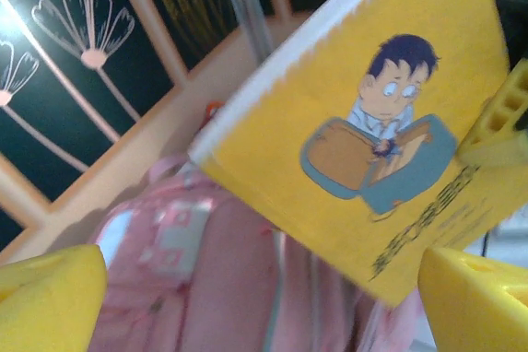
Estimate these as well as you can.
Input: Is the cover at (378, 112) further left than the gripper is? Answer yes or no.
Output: No.
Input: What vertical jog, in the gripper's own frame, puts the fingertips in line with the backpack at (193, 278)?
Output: Down: 27.3 centimetres.
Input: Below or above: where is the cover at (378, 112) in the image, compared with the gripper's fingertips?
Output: Above.
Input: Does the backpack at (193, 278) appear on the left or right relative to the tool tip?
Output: Left.
